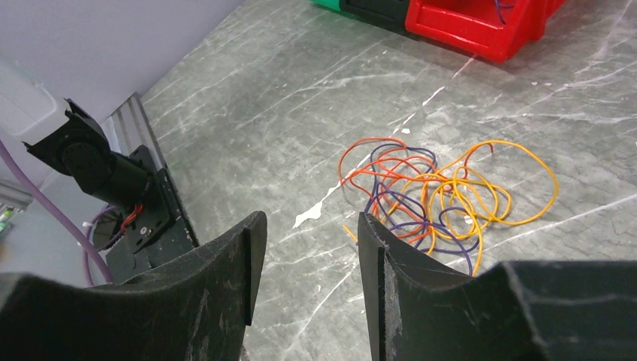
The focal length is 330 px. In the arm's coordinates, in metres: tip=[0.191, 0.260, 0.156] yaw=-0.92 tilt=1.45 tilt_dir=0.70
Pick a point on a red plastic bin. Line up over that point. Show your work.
Red plastic bin: at (460, 22)
Going straight down, the gripper lands at: (395, 292)
Offset right in the image ≈ 0.106 m
Offset up in the image ≈ 0.231 m
Image right, in the arm's axes = (cos(yaw), sin(yaw)) = (cos(-0.92), sin(-0.92)) = (0.606, -0.796)
Image up, in the arm's axes = (-sin(yaw), cos(yaw)) = (0.796, 0.606)
Move = offset right * image right + offset up * image up = 0.106 * (0.606, -0.796) + 0.231 * (0.796, 0.606) = (0.248, 0.056) m
Target = tip + move = (0.191, 0.260) + (0.248, 0.056) = (0.439, 0.316) m
Distance to move = sqrt(0.248^2 + 0.056^2) = 0.254 m
Lined up to begin with (within 0.02 m)? 0.254 >= 0.02, so no
